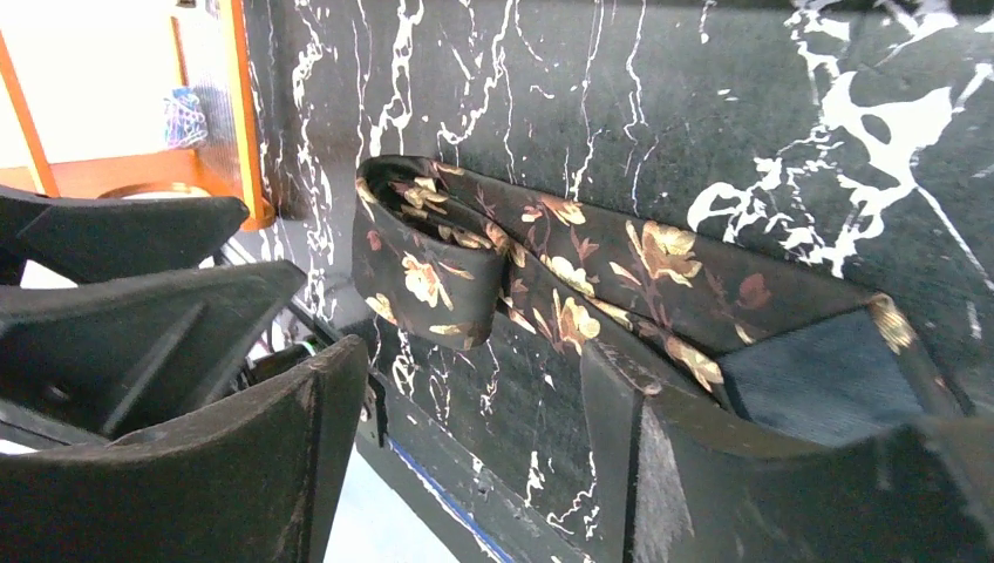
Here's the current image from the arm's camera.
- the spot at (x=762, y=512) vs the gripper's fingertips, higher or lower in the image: lower
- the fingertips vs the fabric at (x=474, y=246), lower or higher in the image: lower
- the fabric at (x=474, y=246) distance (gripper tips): 9.2 centimeters
